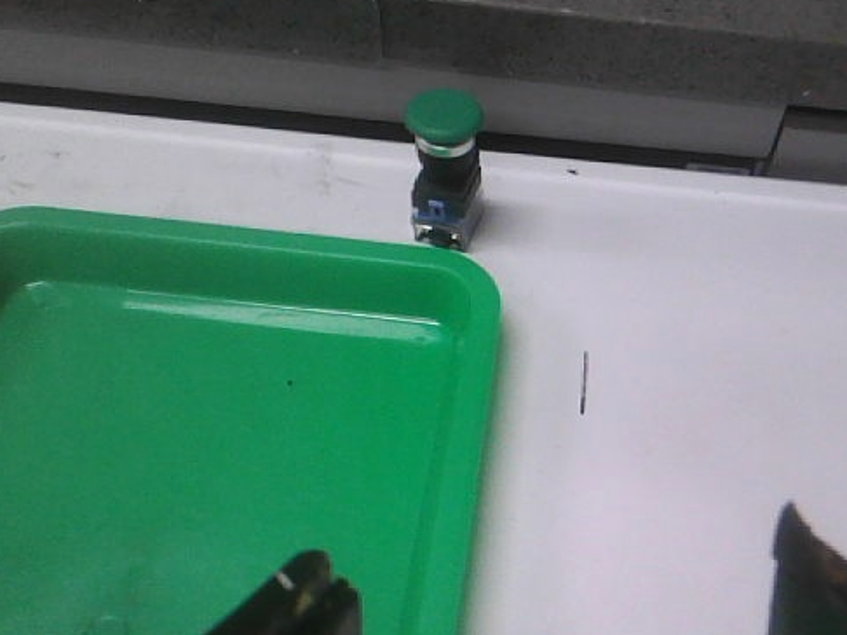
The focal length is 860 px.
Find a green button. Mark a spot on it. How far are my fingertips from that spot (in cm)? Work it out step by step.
Where the fingertips would meet: pixel (563, 607), depth: about 11.7 cm
Green button: pixel (445, 117), depth: about 41.6 cm
Forward = object depth - fingertip depth = 41.6 - 11.7 = 29.9 cm
Right of the fingertips: about -5.0 cm
Down from the fingertips: about -15.5 cm
Total distance = sqrt(forward^2 + right^2 + down^2) = sqrt(29.9^2 + (-5.0)^2 + (-15.5)^2) = 34.0 cm
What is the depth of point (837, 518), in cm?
37.9
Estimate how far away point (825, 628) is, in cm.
9.4
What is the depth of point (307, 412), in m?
0.39
